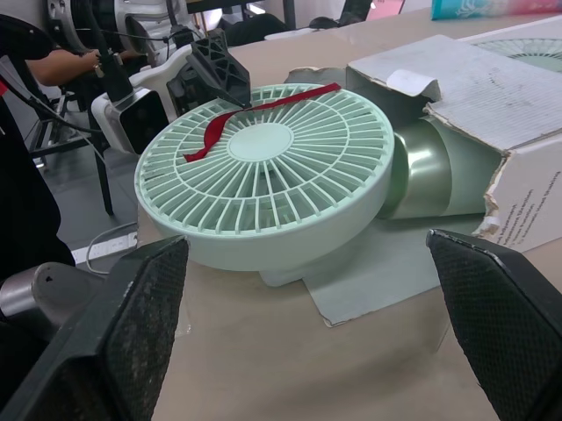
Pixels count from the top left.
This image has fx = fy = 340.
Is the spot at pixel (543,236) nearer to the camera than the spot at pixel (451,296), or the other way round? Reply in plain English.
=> That would be the spot at pixel (451,296).
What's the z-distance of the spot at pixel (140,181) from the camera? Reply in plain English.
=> That's 18.2 centimeters.
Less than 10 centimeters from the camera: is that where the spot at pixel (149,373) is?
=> Yes
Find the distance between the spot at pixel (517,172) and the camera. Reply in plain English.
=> Roughly 14.8 centimeters from the viewpoint.
